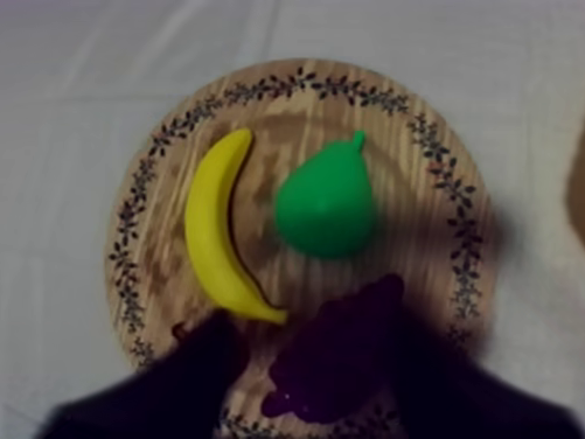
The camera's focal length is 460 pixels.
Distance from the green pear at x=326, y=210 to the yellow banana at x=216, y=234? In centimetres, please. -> The Euclidean distance from the yellow banana at x=216, y=234 to the green pear at x=326, y=210 measures 8.3 centimetres.
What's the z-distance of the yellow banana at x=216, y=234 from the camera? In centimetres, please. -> The camera is separated from the yellow banana at x=216, y=234 by 31.9 centimetres.
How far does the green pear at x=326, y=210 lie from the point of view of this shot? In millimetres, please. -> The green pear at x=326, y=210 appears at a camera distance of 285 millimetres.
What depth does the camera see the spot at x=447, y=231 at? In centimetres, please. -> Measured from the camera, the spot at x=447, y=231 is 29.7 centimetres away.
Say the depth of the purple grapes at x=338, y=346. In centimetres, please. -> The range from the camera to the purple grapes at x=338, y=346 is 26.6 centimetres.
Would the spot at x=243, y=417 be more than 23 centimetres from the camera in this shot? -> yep
